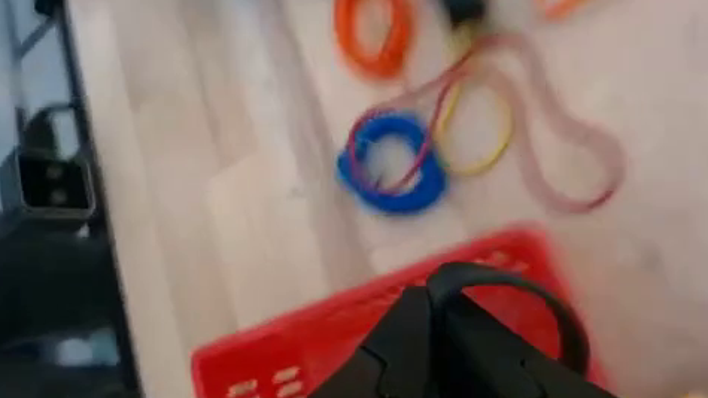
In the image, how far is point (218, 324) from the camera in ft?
0.901

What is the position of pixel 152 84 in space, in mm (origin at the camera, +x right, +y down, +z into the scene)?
(-132, -75, 329)

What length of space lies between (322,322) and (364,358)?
12.3cm

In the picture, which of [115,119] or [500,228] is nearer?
[500,228]

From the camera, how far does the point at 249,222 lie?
270 millimetres

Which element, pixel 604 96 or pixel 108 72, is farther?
pixel 108 72

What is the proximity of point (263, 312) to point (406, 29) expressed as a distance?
0.527 feet

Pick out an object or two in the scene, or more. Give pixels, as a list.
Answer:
- red basket [349,348]

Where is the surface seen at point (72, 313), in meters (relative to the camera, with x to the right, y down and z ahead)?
(-0.203, 0.083, 0.354)

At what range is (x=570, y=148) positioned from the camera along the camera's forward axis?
0.600ft

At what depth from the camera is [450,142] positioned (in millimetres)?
210

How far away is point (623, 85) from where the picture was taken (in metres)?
0.175

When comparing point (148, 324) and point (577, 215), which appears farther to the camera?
point (148, 324)

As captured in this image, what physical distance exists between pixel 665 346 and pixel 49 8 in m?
0.477

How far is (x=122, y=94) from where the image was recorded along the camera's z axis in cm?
34.7

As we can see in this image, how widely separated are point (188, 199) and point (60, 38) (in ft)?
0.685

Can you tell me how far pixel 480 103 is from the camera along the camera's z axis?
0.205 m

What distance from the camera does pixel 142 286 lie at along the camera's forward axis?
0.315 m
